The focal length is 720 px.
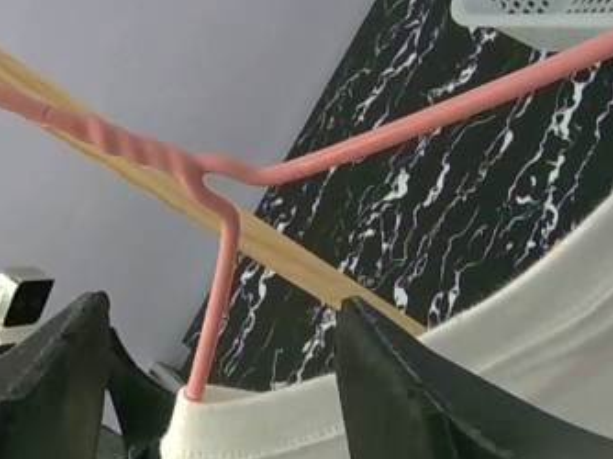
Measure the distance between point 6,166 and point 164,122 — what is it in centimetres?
21.2

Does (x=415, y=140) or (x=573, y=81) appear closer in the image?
(x=573, y=81)

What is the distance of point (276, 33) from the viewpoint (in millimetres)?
999

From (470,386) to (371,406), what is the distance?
0.019 metres

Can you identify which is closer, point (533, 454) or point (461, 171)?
point (533, 454)

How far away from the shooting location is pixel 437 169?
2.629 feet

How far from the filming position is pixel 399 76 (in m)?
0.930

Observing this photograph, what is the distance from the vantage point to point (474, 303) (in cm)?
68.5

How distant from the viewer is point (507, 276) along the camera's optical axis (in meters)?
0.675

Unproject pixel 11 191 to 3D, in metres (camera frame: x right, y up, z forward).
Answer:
(-0.360, 0.046, 0.844)

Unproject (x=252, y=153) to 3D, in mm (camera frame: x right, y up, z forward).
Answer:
(-78, 108, 1017)

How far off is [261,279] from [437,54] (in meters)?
0.356

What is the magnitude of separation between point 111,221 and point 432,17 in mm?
492

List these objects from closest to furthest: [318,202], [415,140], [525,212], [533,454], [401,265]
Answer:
[533,454], [525,212], [401,265], [415,140], [318,202]

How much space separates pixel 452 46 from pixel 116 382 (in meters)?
0.568

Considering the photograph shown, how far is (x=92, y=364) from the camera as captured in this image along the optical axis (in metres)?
0.124

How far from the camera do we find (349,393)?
0.419ft

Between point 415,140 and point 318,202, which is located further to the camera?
point 318,202

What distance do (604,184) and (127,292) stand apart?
1.961ft

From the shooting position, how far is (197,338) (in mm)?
967

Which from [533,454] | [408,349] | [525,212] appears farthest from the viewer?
[525,212]

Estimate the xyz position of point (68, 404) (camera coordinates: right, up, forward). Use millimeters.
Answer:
(-36, -26, 105)

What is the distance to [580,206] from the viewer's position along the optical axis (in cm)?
65.6
